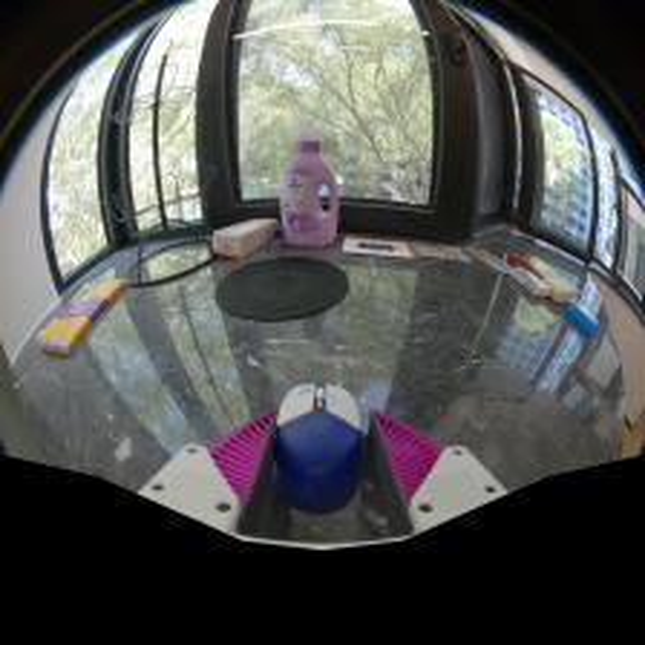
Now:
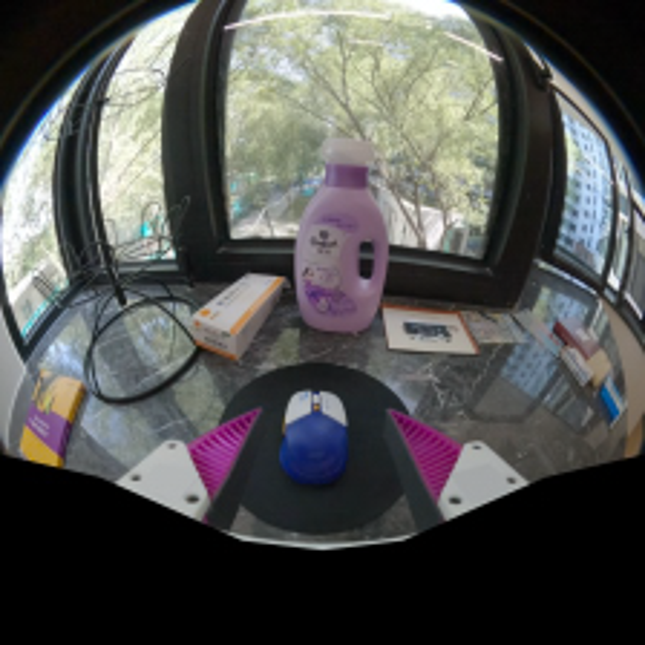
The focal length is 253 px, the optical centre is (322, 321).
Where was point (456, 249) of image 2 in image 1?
[405, 199]
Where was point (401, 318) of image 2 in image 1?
[357, 240]
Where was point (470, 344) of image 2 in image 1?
[410, 254]
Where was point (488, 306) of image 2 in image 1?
[437, 241]
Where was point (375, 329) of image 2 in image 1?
[336, 246]
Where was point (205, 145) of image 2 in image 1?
[226, 138]
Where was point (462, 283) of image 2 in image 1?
[409, 221]
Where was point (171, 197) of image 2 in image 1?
[201, 175]
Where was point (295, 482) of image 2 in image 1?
[261, 297]
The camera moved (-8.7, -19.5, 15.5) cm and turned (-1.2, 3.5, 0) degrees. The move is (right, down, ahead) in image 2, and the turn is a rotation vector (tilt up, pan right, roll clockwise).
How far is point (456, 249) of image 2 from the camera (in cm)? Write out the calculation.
Same point in image 1: (405, 199)
Lens distortion: too large to triangulate
Depth ≈ 44.8 cm
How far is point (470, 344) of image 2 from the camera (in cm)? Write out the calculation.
Same point in image 1: (410, 254)
Lens distortion: too large to triangulate
Depth ≈ 37.0 cm
